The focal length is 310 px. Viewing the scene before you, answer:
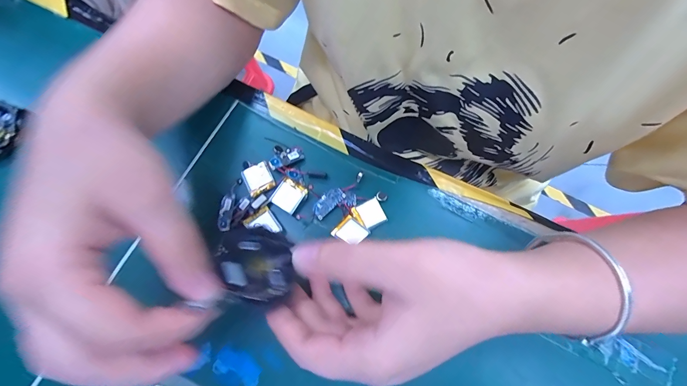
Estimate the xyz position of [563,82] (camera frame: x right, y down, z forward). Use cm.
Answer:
(13.1, -6.6, 18.8)

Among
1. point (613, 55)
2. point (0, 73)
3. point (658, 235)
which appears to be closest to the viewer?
point (613, 55)

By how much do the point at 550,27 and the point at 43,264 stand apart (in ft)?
0.863

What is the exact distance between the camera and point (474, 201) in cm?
25.2

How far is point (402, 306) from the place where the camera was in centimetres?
14.5

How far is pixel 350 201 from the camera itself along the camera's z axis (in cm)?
25.2

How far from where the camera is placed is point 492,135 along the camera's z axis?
235 millimetres

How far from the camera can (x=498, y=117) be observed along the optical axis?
0.734 feet

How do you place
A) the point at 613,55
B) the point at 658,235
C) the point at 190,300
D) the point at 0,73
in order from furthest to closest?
the point at 0,73 → the point at 658,235 → the point at 613,55 → the point at 190,300

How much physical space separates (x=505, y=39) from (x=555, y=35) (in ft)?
0.090

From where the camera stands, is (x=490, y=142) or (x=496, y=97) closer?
(x=496, y=97)

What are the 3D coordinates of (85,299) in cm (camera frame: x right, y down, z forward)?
(-9.8, 4.1, 12.0)

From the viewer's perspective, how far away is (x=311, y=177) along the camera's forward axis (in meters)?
0.260

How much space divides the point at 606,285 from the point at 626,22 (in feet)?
0.430

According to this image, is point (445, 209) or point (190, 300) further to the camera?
point (445, 209)

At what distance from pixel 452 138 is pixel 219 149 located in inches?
7.73

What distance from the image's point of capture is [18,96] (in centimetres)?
28.1

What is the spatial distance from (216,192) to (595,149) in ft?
0.936

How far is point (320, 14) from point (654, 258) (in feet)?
0.898

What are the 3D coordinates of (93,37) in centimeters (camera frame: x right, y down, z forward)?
(-24.3, -15.1, 30.6)

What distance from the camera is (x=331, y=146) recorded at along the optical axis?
26.5 cm

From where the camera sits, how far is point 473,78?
0.729 ft

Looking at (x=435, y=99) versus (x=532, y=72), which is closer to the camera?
(x=532, y=72)
